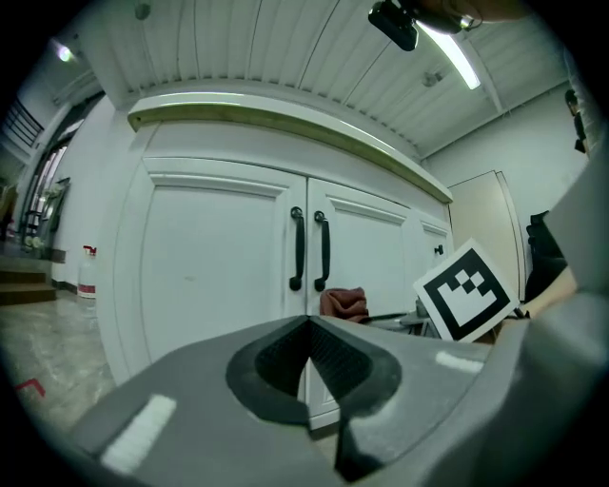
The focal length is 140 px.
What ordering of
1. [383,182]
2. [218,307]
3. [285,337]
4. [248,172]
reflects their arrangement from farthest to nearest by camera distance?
[383,182] → [248,172] → [218,307] → [285,337]

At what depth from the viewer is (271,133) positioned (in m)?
0.22

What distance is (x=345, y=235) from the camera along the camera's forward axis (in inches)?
9.63

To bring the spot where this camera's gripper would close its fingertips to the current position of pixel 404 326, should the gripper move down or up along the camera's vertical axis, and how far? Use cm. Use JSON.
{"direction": "down", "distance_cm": 2.3}

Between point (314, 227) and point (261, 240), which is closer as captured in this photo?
point (261, 240)

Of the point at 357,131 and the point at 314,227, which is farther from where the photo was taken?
the point at 357,131

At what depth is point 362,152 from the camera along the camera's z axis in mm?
276

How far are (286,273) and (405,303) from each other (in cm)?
28.3

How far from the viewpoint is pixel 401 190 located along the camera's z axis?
1.066ft

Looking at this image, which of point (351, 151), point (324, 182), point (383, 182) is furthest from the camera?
point (383, 182)

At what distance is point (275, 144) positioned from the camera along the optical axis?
21.9 cm

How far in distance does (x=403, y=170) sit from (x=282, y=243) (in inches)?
14.69

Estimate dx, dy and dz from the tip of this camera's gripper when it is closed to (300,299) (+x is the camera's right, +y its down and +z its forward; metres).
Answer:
(-0.015, 0.025, 0.088)

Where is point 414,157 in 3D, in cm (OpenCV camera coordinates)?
(208.7, -167.4, 211.1)

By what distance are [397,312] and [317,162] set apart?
13.76 inches

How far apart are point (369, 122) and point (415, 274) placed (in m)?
2.61

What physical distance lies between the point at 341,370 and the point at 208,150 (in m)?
0.30

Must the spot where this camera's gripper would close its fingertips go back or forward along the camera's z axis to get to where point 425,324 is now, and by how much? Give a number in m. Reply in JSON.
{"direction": "back", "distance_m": 0.024}

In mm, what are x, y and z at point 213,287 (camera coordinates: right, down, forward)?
(-120, 57, 164)

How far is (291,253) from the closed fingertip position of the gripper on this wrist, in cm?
10.6

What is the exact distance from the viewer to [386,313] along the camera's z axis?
0.832 feet

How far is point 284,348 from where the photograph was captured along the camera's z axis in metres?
0.07

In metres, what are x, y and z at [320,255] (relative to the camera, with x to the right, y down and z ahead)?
(0.022, 0.017, 0.216)

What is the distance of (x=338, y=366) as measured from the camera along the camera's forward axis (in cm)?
7.0

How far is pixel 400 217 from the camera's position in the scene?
0.30 m

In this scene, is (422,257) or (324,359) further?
(422,257)

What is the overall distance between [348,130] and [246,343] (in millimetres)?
358
